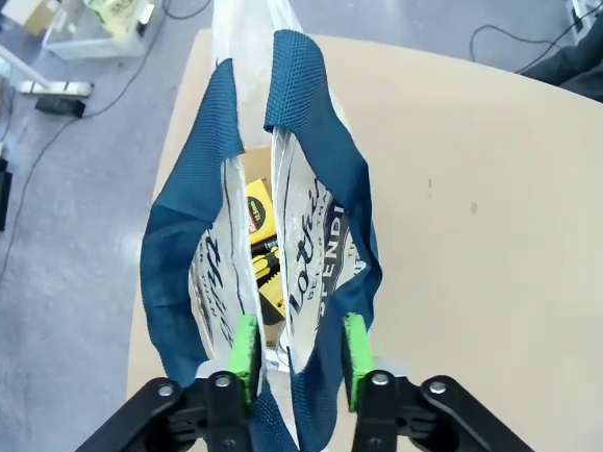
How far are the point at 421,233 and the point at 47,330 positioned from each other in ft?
5.166

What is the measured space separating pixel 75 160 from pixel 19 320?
0.764 m

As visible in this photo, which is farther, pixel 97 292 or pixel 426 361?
pixel 97 292

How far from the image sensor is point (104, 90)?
1.407m

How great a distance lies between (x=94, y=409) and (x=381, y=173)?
4.886 ft

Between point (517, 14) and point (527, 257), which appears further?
point (517, 14)

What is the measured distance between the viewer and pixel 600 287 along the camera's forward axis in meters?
0.378

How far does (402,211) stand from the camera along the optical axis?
41.4cm

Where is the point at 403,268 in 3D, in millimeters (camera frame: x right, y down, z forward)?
(114, 47, 408)

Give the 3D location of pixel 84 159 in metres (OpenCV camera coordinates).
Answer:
(-0.904, -0.279, 1.377)

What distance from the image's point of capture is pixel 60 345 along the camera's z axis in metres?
1.291

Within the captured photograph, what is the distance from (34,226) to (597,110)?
1870 mm

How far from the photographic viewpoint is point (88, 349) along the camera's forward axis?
1277 millimetres

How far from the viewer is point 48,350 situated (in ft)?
4.248

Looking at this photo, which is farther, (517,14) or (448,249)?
(517,14)

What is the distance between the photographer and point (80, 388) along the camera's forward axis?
1262 mm

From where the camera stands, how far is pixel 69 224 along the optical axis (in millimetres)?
1350

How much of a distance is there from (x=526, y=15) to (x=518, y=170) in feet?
4.871

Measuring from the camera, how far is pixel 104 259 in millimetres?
1314

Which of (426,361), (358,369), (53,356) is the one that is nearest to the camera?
(358,369)

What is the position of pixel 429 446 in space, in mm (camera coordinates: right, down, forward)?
(37, 65, 93)

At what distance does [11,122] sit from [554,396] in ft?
7.312

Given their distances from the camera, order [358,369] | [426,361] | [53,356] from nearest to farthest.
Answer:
[358,369] < [426,361] < [53,356]
